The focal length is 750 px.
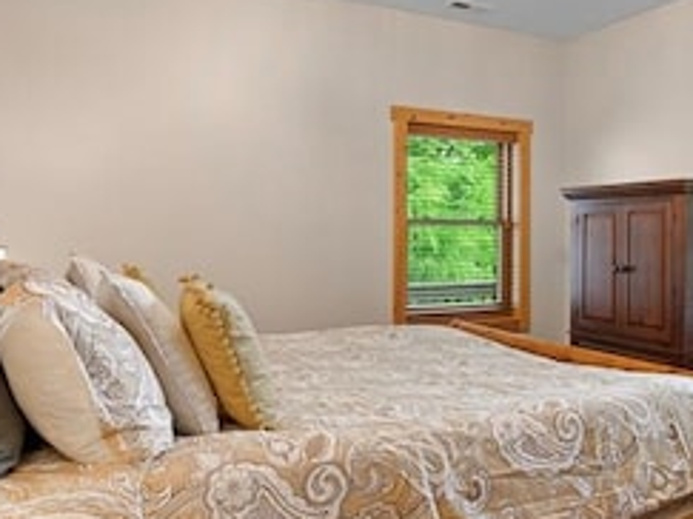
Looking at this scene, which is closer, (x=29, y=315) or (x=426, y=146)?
(x=29, y=315)

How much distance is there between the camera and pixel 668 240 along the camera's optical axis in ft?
11.9

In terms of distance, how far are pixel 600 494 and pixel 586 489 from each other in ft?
0.16

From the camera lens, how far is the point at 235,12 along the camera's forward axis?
4.34 meters

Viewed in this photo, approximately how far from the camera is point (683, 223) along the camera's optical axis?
356cm

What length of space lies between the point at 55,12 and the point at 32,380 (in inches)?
116

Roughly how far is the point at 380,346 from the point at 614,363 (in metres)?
1.03

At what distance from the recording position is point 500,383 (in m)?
2.32

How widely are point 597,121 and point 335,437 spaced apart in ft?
12.6

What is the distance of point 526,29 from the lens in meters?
4.99

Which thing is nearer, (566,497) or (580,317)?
(566,497)

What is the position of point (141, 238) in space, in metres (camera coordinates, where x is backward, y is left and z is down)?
(-4.21, 0.99, -0.12)

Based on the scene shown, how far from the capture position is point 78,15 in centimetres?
406

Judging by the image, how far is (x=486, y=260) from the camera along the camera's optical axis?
5.13 m

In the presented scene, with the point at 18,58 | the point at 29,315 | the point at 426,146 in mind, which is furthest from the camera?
the point at 426,146

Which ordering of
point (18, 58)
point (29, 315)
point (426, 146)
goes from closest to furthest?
point (29, 315) → point (18, 58) → point (426, 146)

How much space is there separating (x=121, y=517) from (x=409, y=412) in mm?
736

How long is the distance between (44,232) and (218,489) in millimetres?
2817

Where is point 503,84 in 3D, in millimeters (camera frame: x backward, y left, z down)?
(-5046, -1124, -1226)

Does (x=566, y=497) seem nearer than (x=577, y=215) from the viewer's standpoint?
Yes

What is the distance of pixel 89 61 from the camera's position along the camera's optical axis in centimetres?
409

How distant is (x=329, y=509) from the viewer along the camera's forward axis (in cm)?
165

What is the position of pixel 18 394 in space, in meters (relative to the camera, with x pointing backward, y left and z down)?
(-1.62, 0.60, 0.26)
